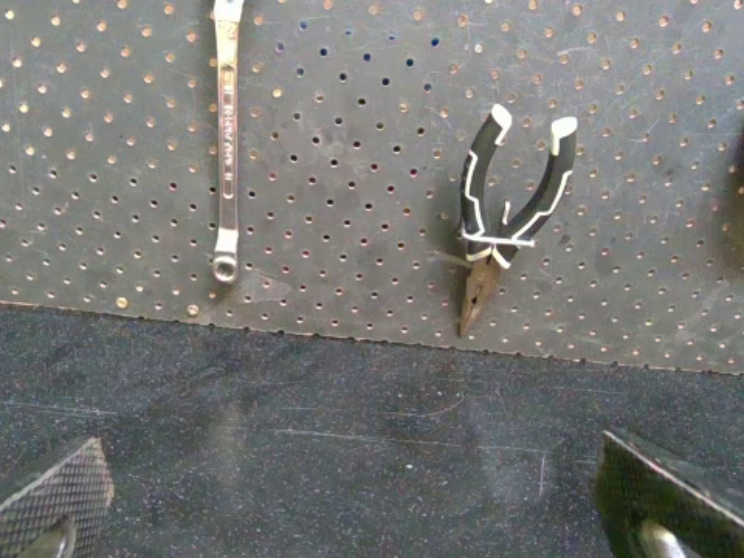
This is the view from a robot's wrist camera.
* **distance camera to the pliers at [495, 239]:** 310mm
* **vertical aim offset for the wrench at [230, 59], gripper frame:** 59mm up
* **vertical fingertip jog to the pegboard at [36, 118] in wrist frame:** 25mm up
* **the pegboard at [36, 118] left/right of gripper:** left
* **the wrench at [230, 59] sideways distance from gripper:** 79mm left
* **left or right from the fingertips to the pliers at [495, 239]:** right
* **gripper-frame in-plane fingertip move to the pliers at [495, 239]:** 82mm right, 42mm down
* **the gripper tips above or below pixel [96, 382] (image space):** below
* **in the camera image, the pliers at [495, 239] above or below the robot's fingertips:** above
